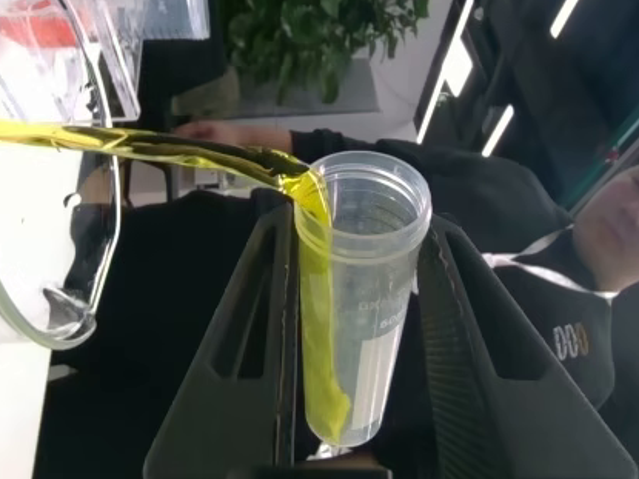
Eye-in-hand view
The distance between the camera and point (33,74) comes out to 32 cm.
Of point (411,2) and point (131,37), the more distant from the viewpoint is point (411,2).
From the viewpoint of this photo, point (568,185) is 404 cm away.
Point (33,74) lies at a distance from point (411,2) of about 329 cm.
In the real scene, point (131,37) and point (607,125) are separated by 439 cm, point to point.
Between point (607,125) and point (40,117), the one more in the foreground is point (40,117).
The scene depth at point (285,122) is 332 cm.
